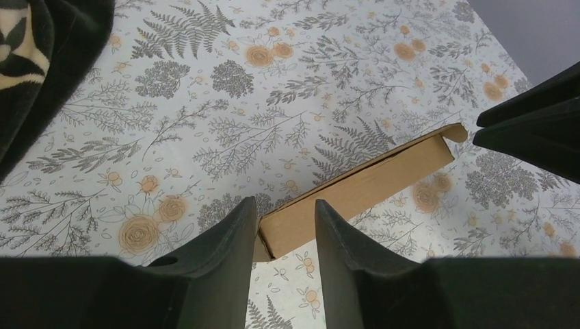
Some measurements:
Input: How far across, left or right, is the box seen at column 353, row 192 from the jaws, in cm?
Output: Maybe 5.1 centimeters to the right.
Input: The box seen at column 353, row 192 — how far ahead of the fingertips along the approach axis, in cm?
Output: About 5.5 centimeters.
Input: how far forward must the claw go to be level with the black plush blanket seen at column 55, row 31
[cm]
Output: Approximately 27.2 centimeters.
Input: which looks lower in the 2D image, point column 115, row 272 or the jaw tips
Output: Point column 115, row 272 is lower in the 2D image.
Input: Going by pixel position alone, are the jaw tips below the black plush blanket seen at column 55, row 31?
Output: Yes.
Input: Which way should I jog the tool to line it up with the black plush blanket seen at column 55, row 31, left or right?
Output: For the black plush blanket seen at column 55, row 31, it's left.
